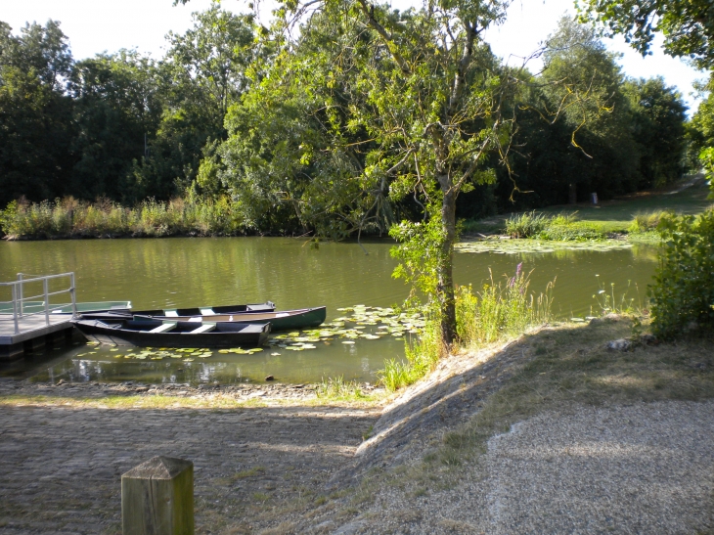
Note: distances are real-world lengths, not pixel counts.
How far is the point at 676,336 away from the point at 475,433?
280cm

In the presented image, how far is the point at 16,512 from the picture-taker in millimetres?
4242

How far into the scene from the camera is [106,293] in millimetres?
18938

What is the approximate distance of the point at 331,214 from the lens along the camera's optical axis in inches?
358

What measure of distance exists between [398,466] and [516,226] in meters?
30.1

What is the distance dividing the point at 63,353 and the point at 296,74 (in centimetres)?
838

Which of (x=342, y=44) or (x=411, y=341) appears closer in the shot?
(x=342, y=44)

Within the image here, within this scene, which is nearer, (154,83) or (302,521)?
(302,521)

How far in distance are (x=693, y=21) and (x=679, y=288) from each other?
3.56 m

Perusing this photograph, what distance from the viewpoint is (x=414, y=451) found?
4602 mm

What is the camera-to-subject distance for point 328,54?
9156 millimetres

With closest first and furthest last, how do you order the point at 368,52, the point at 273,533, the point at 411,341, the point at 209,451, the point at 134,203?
the point at 273,533 → the point at 209,451 → the point at 368,52 → the point at 411,341 → the point at 134,203

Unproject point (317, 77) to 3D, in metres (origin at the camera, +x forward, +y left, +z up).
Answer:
(8.38, 0.55, 2.64)

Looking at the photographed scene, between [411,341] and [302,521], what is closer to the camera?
[302,521]

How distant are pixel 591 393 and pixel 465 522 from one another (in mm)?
2300

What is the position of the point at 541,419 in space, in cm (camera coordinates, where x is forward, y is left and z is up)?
(468, -143, -117)

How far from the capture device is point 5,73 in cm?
4728

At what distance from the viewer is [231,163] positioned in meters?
36.3

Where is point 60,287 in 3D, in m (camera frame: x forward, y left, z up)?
(20.52, 10.09, -0.67)

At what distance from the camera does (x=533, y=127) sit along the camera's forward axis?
135 ft

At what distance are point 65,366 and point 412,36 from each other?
9106mm

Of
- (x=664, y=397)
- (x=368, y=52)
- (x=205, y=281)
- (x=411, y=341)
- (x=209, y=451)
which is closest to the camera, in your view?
(x=664, y=397)

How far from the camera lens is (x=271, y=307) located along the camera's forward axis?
1441 centimetres
